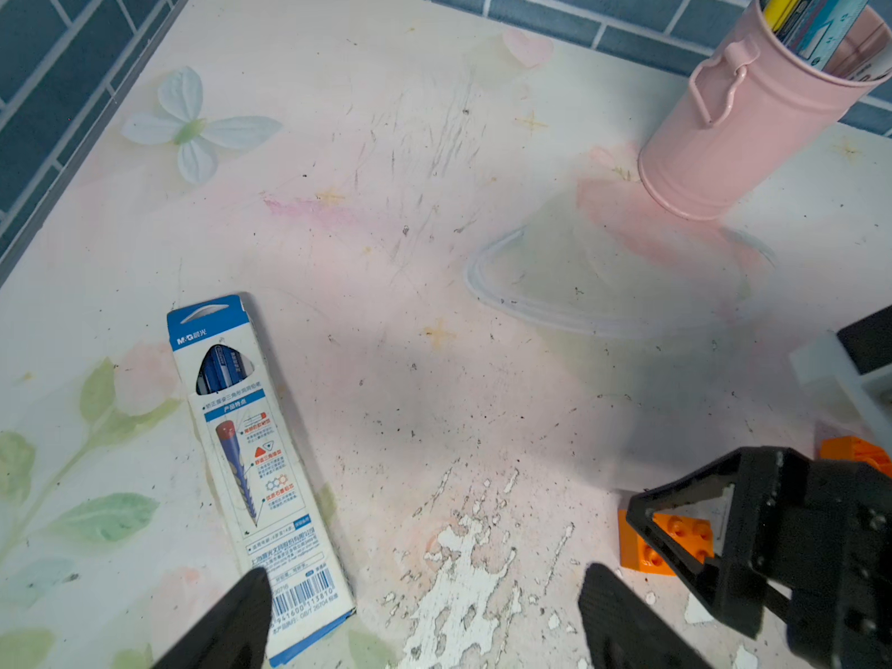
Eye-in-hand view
**Question:** displacement to the pink metal pen bucket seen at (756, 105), fingertip origin, gripper axes
(in metres)
**Answer:** Looks like 0.216 m right, 0.115 m up and 0.226 m forward.

